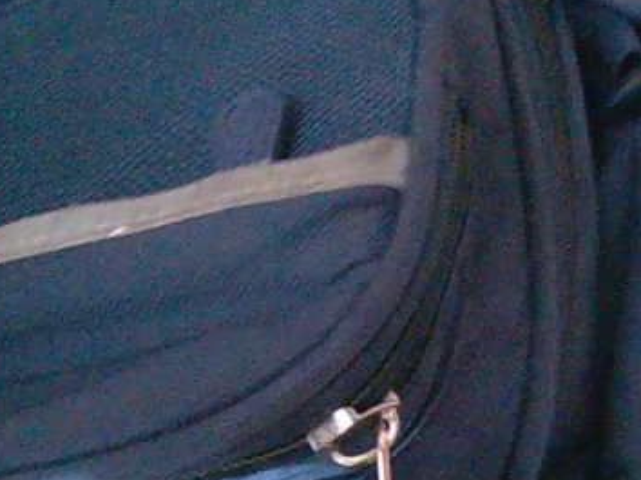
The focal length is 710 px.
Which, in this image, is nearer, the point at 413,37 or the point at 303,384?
the point at 303,384

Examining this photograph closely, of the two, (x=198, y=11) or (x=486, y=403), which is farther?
(x=198, y=11)

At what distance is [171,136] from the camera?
0.443ft

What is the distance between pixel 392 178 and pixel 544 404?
5.1cm

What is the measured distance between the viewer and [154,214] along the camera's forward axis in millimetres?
122

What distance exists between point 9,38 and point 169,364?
10.9 centimetres

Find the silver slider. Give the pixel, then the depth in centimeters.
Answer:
[364, 424], 9.4 centimeters

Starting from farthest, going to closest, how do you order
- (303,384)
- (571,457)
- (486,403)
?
(571,457) > (486,403) > (303,384)

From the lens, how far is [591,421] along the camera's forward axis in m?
0.148

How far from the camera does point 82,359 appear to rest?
116mm

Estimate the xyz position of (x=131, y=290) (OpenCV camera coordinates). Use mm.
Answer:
(-30, 8, 116)

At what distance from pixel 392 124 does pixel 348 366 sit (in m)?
0.042

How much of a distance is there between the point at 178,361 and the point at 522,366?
62 millimetres

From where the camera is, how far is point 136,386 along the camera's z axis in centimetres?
10.3

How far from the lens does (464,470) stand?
116mm

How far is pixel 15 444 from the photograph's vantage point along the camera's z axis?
0.103 m

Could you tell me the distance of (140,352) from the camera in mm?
111

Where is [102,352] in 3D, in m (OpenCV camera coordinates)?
(-0.035, 0.018, 0.115)
